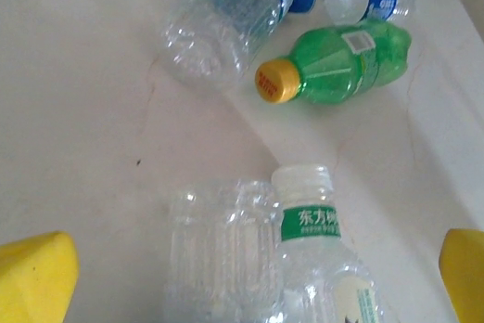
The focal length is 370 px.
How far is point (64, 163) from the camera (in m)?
0.194
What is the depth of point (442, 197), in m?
0.364
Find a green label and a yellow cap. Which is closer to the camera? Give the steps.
Green label: pixel (303, 221), depth: about 21.7 cm
Yellow cap: pixel (276, 76), depth: about 24.4 cm
Depths: 21.7 < 24.4
Closer: green label
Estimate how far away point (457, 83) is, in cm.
47.0
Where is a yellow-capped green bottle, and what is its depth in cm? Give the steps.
Position in the image: (335, 63)
Opposite edges: (326, 28), (341, 102)
Span in the image = sqrt((341 - 326)^2 + (102 - 28)^2) = 76 px
True span: about 5.7 cm
Depth = focal length * true span / span in the image = 370 * 5.7 / 76 = 27.8 cm
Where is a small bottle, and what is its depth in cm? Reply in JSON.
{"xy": [330, 292], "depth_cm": 18.9}
